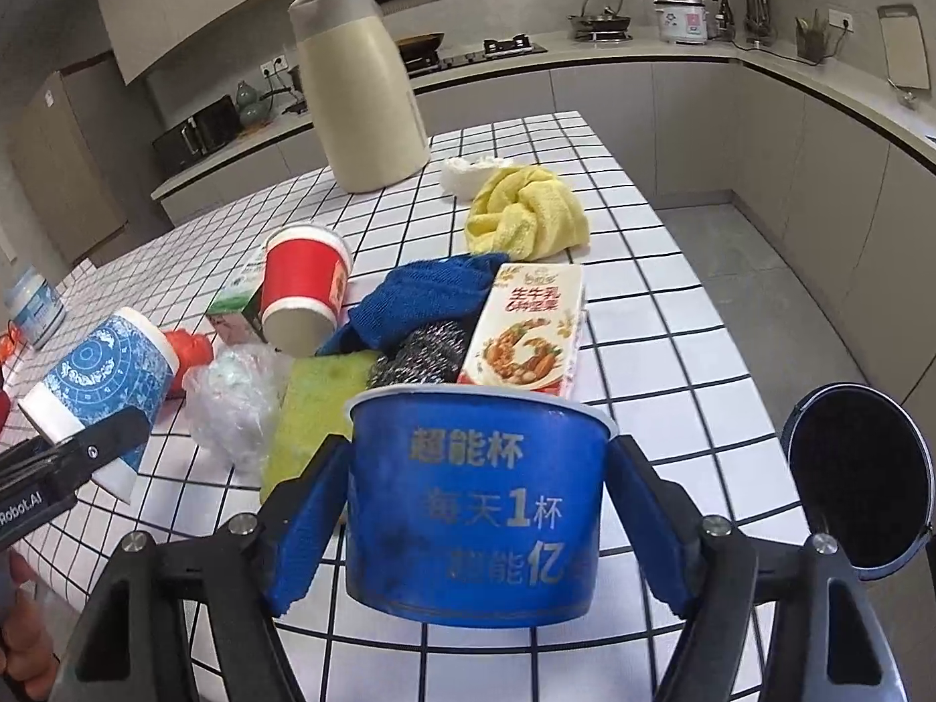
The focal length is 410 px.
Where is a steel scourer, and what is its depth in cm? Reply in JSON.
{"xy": [420, 354], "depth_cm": 19.4}
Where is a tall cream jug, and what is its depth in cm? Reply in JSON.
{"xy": [366, 99], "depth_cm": 38.2}
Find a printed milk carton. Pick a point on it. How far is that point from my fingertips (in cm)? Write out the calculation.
Where the fingertips would meet: at (479, 444), depth ≈ 12.9 cm
Printed milk carton: at (527, 330), depth ≈ 19.8 cm
Ahead = object depth − fingertip depth = 19.8 − 12.9 = 6.9 cm
Right of the fingertips ≈ 2.4 cm
Down from the fingertips ≈ -3.7 cm
Straight-line distance = √(ahead² + right² + down²) = √(6.9² + 2.4² + (-3.7)²) = 8.2 cm
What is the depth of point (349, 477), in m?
0.099
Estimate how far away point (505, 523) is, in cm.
8.0
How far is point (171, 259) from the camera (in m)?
0.520
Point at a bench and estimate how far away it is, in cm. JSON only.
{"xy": [674, 340], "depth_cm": 21.2}
